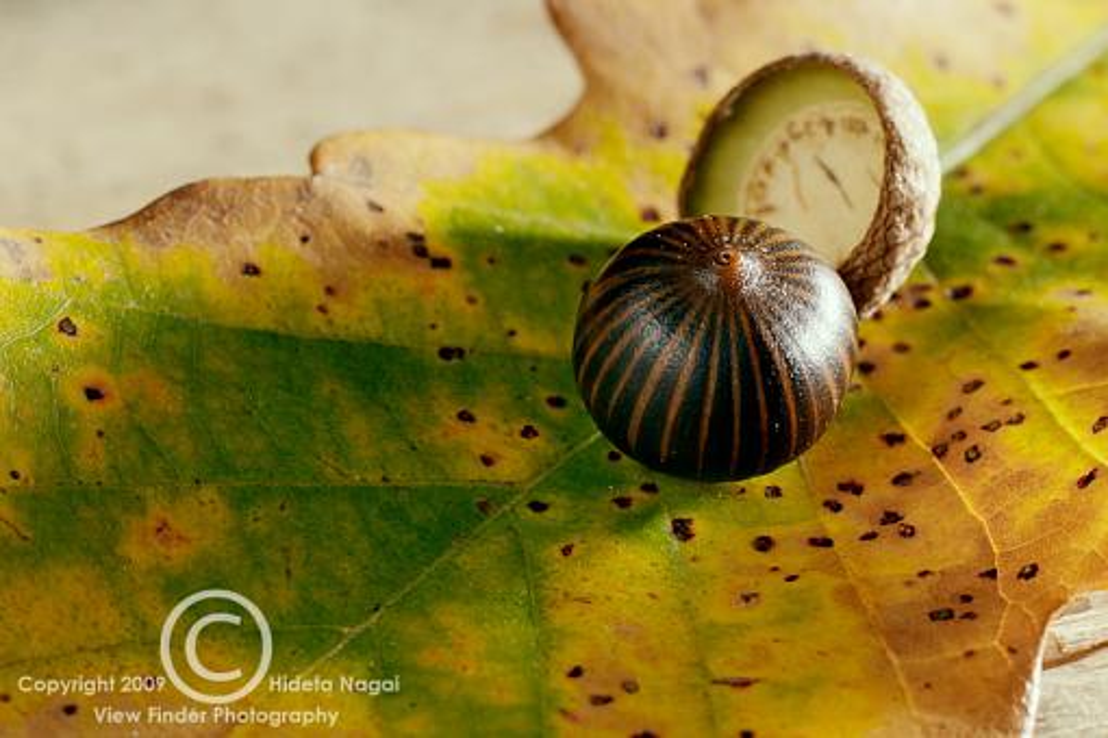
| the acorn cap at 824,166 z distance from camera (cm) | 15.8 |
| the acorn at 761,272 z distance from camera (cm) | 14.1 |
| the point at 568,606 z distance from camera (cm) | 13.7 |
